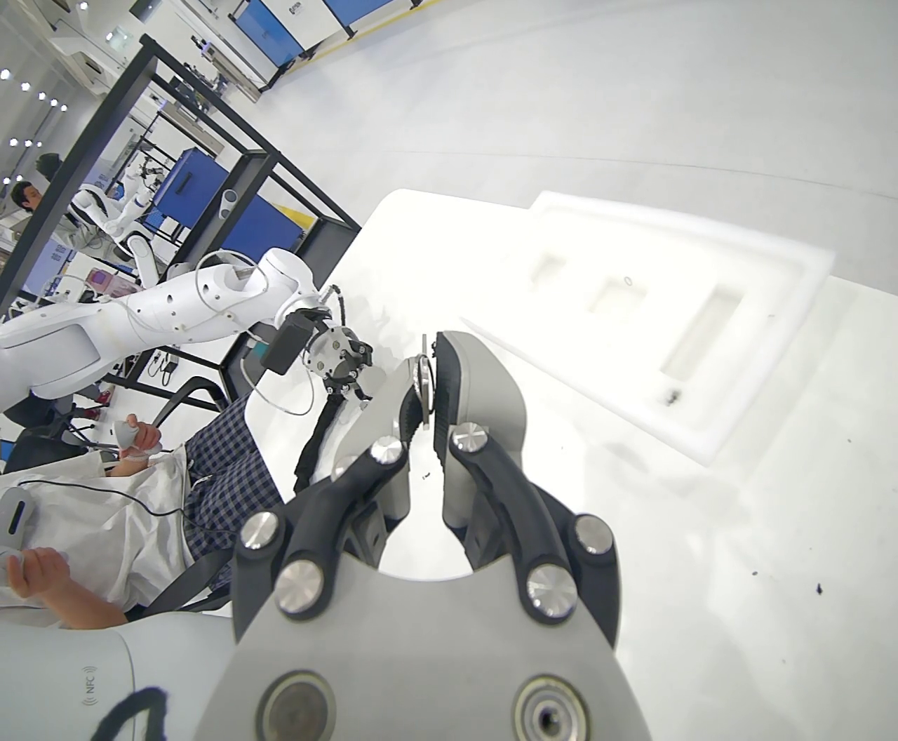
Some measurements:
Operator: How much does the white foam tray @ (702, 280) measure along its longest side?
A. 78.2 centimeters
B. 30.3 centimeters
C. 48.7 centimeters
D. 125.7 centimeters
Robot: B
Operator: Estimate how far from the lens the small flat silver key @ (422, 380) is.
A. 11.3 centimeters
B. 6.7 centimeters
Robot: A
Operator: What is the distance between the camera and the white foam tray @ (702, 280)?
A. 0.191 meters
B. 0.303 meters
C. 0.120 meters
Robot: B
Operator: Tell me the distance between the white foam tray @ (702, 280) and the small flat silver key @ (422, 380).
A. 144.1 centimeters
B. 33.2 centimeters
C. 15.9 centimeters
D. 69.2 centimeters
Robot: B
